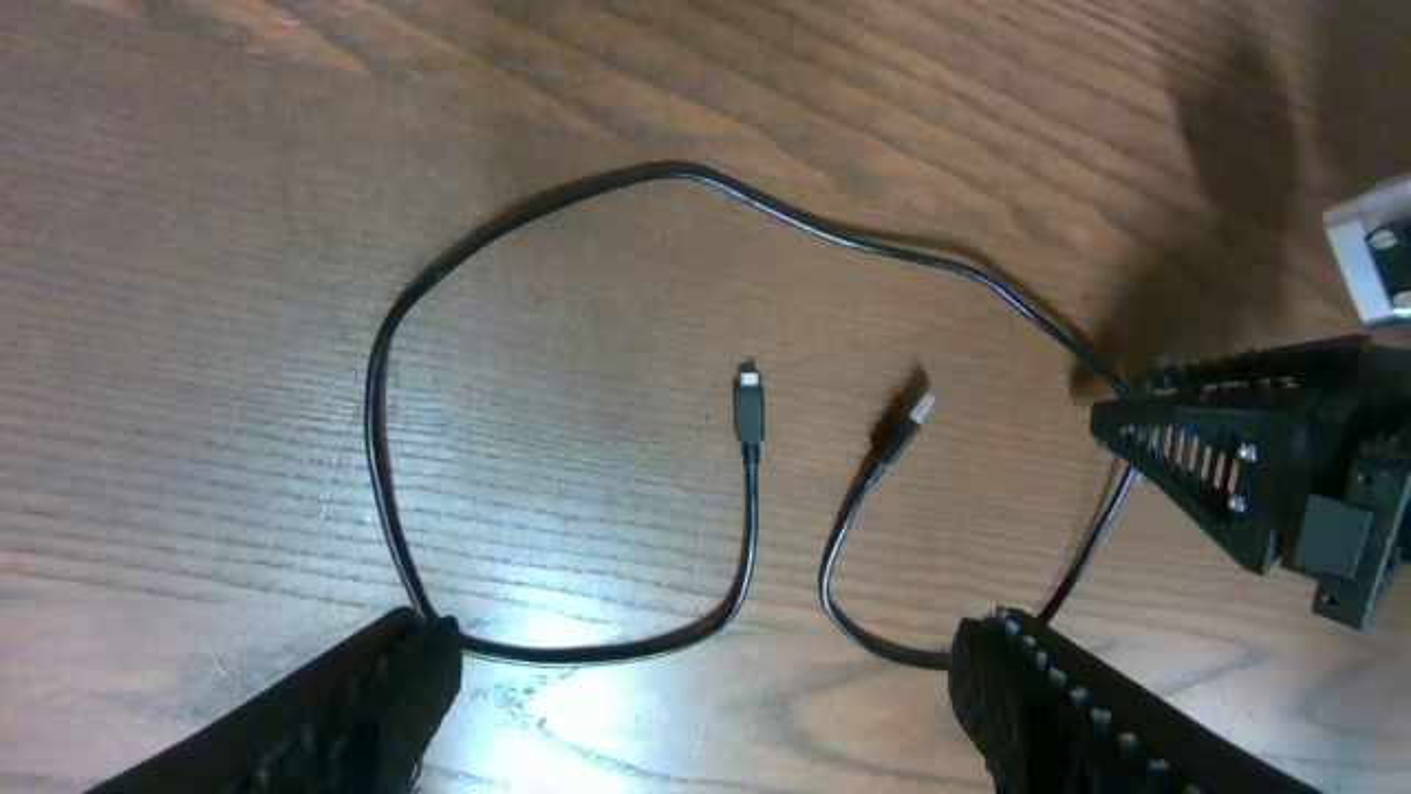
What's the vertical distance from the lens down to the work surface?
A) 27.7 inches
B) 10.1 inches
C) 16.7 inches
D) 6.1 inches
B) 10.1 inches
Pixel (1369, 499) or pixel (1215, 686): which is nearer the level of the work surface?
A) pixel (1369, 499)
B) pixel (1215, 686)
B) pixel (1215, 686)
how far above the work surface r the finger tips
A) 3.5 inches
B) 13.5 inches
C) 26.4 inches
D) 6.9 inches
D) 6.9 inches
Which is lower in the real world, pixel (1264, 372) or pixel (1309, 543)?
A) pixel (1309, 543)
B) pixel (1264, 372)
B) pixel (1264, 372)
